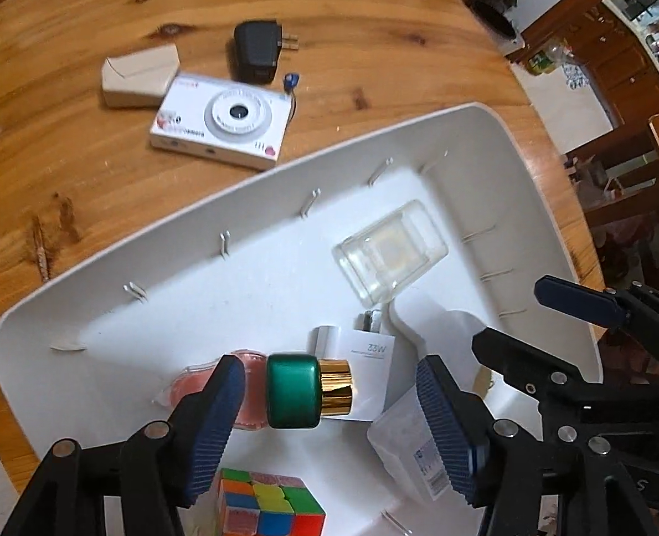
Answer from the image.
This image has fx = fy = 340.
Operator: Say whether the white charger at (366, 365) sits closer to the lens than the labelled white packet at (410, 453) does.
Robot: No
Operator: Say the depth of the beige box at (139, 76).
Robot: 18.4 centimeters
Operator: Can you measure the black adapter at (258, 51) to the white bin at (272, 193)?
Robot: 14.3 centimeters
